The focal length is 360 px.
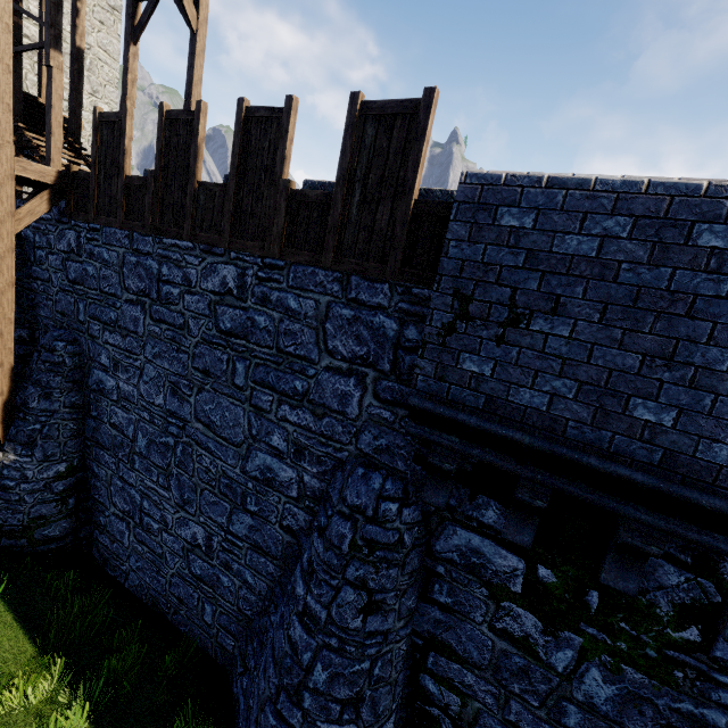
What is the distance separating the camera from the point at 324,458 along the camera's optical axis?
5.54m

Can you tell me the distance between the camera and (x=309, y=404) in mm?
5566

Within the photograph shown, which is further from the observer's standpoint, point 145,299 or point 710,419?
point 145,299

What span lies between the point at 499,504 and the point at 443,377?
175 cm

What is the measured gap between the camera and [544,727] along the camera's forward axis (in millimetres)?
4402

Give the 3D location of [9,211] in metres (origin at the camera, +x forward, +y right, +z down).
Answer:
(7.23, -7.04, -3.04)

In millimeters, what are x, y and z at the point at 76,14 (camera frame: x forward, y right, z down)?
(11227, -8858, -10788)

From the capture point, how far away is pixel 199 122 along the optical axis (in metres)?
5.93

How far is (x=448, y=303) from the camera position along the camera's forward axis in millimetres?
3967

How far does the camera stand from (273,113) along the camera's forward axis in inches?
207

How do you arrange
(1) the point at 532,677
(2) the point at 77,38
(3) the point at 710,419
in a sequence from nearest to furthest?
1. (3) the point at 710,419
2. (1) the point at 532,677
3. (2) the point at 77,38

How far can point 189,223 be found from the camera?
247 inches

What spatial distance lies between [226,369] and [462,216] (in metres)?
4.54

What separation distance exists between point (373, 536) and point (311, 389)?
2.22m

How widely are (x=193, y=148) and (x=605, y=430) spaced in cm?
710

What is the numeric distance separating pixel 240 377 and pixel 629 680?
6.32 metres

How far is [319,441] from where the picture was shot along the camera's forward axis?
5555 mm

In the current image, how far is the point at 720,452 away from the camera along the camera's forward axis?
3027 mm

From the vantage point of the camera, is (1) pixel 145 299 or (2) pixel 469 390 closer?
(2) pixel 469 390

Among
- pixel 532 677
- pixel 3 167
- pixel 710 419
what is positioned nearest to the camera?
pixel 710 419

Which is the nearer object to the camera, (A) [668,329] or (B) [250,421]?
(A) [668,329]

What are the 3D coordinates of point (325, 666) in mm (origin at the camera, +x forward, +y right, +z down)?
(4461, -467, 3701)

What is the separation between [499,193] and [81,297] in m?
9.04
